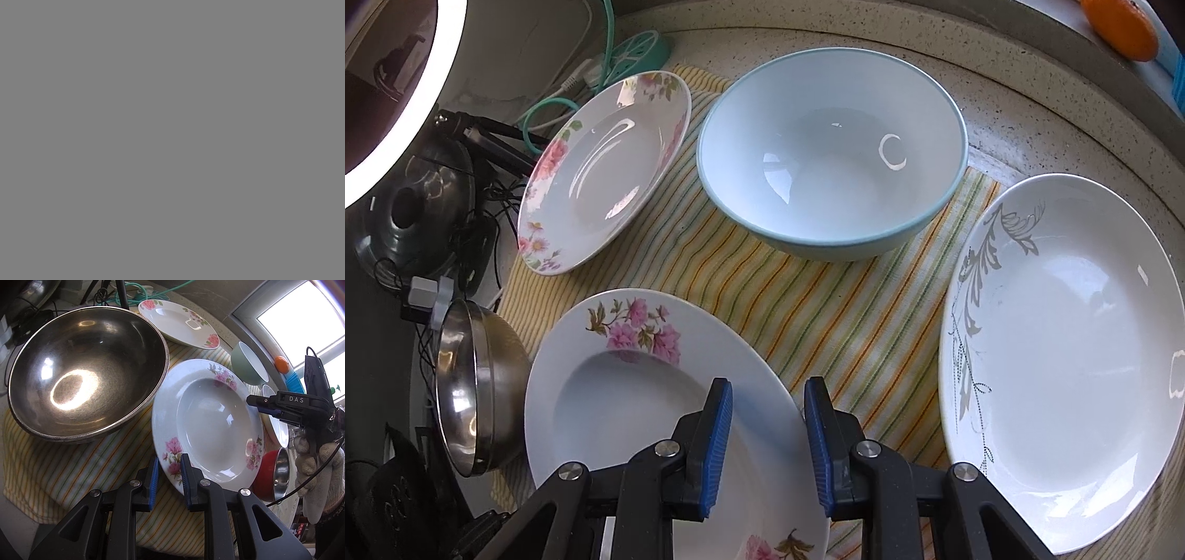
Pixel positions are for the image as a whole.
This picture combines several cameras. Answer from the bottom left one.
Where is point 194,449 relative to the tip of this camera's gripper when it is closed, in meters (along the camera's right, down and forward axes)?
(0.030, -0.004, 0.023)

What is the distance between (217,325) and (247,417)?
371 millimetres

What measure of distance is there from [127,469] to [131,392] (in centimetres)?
7.9

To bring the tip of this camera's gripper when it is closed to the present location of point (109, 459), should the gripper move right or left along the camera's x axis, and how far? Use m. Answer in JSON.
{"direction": "left", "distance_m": 0.063}

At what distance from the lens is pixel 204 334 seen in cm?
24.3

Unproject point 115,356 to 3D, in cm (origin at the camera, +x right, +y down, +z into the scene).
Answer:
(-6.1, -7.7, 12.9)

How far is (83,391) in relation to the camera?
11.9 centimetres

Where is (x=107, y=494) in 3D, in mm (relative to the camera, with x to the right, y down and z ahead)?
(-38, 45, 68)

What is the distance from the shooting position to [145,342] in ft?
0.384

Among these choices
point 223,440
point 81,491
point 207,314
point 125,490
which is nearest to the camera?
point 125,490

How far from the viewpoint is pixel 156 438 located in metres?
0.118

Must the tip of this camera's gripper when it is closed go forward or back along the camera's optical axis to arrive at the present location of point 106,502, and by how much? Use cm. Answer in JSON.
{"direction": "back", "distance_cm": 6.9}

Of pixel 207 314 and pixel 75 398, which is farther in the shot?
pixel 207 314

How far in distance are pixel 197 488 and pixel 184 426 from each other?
8.7 centimetres

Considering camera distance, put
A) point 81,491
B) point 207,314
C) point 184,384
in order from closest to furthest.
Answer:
point 81,491 < point 184,384 < point 207,314

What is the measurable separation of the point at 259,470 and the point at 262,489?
3.6 centimetres

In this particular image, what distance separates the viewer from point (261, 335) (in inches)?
14.23

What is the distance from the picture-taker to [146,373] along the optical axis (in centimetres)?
11.7

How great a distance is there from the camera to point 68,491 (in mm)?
97

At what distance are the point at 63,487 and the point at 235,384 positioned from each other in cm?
28.0

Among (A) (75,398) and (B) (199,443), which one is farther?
(B) (199,443)

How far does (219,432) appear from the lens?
0.578 feet

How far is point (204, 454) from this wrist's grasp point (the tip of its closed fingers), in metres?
0.051

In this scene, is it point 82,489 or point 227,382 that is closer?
point 82,489

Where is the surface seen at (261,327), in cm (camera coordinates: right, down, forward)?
(37.7, -39.6, 33.4)

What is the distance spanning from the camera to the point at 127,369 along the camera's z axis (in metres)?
0.130

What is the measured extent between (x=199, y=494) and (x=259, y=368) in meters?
0.334
